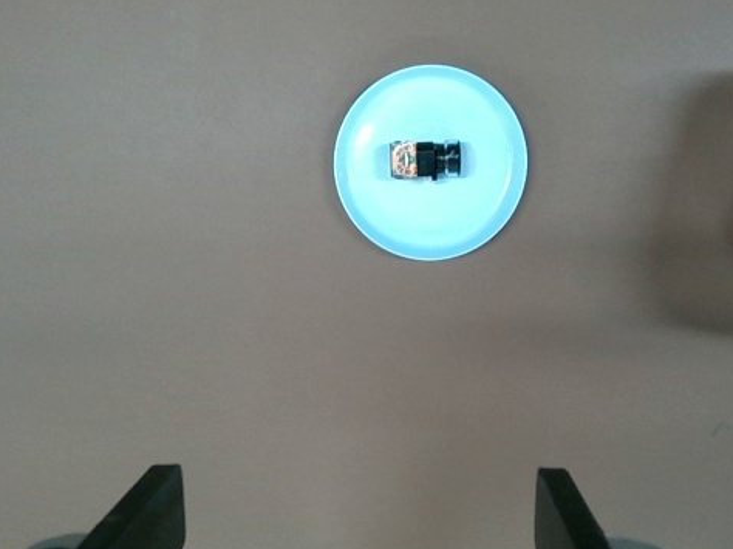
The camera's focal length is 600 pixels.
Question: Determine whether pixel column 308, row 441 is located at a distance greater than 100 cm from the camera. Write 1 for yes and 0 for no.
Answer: 0

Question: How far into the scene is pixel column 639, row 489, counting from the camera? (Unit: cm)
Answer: Around 63.2 cm.

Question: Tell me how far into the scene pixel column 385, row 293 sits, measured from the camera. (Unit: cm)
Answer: Around 61.8 cm.

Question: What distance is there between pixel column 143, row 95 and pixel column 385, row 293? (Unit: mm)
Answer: Around 312 mm.

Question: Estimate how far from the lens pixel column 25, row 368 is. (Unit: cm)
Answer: Around 67.0 cm.

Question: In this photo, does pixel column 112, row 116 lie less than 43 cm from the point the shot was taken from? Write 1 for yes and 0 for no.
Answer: 0

